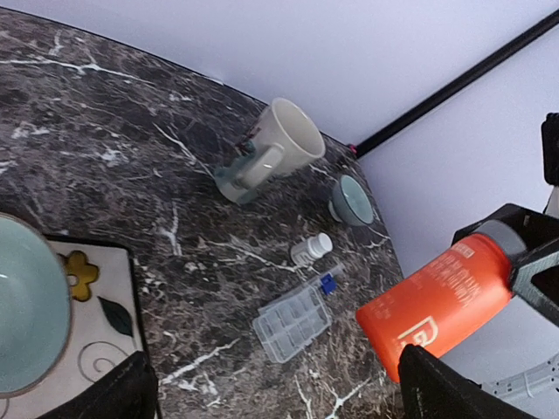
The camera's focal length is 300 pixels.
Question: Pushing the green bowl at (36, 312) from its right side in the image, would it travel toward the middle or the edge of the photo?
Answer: The edge.

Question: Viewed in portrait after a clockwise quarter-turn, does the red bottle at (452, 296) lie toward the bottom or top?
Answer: Bottom.

